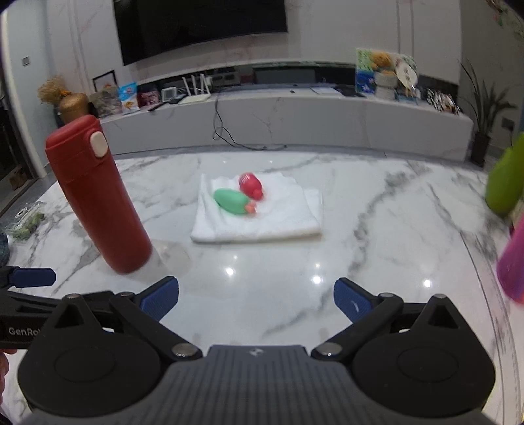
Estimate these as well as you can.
Q: Suppose the small green bottle near (233, 201) gets towed away from the small red bottle near (77, 149). Which side of the small green bottle near (233, 201) is at the back, left or right?
A: left
Q: If the camera may only move in a straight line, which of the small red bottle near (77, 149) or the small green bottle near (233, 201) is the longer trip to bump?
A: the small green bottle
Q: To keep the small red bottle near (77, 149) from colliding with the small green bottle near (233, 201), which sideways direction in the image should it not be moved, right or left?
A: right
Q: A rope from the camera is just long enough to reach the small red bottle near (77, 149). Would it reach the small green bottle near (233, 201) too?
A: no
